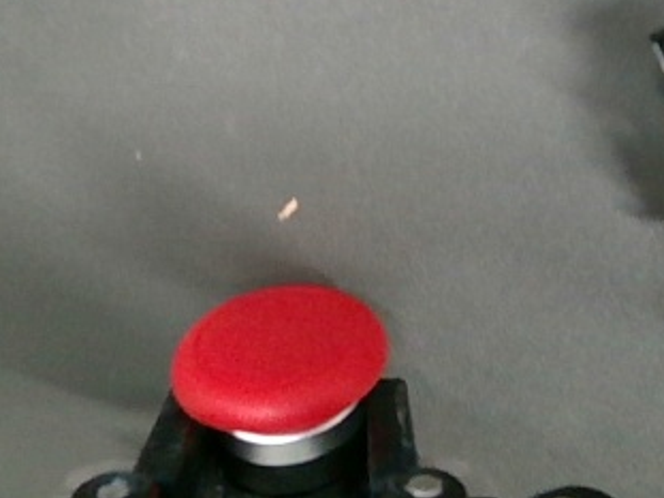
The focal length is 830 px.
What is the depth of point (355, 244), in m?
0.162
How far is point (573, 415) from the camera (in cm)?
17.2
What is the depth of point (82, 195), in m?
0.161
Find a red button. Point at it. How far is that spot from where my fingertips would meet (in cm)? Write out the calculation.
Where the fingertips would meet: at (291, 463), depth ≈ 16.4 cm
Red button: at (278, 360), depth ≈ 13.7 cm
Forward = object depth - fingertip depth = 13.7 - 16.4 = -2.7 cm
Right of the fingertips ≈ 0.0 cm
Down from the fingertips ≈ -2.7 cm
Total distance = √(forward² + right² + down²) = √((-2.7)² + 0.0² + (-2.7)²) = 3.8 cm
